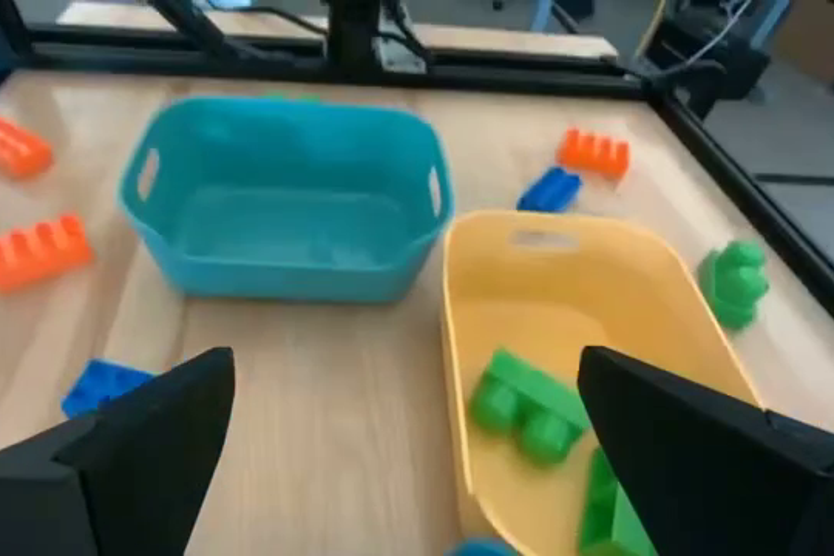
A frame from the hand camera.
<question>What's the approach distance from the fingertips to the blue block at (107, 379)? I need it in millimetres. Number only.</question>
<answer>136</answer>
<question>Could you tell me the side and height adjustment to line the gripper up with the blue block at (107, 379)? I need it in millimetres. Number only. Use signs: + is right and down.</question>
<answer>(-148, +90)</answer>
<question>lateral delta fingertips to the orange block at (28, 255)
I need it in millimetres. Number only. Positive means right.</question>
<answer>-230</answer>
<question>Which direction and how far sideways to align the fingertips with the green block at (732, 280)? I need it in millimetres. Number only. Use signs: + is right.</question>
<answer>+254</answer>
<question>how much further forward from fingertips to the green block at (732, 280)
I need it in millimetres. Number only.</question>
<answer>232</answer>
<question>By how much should the gripper move forward to bring its tips level with the orange block at (28, 255)? I need it in millimetres. Number only.</question>
<answer>213</answer>
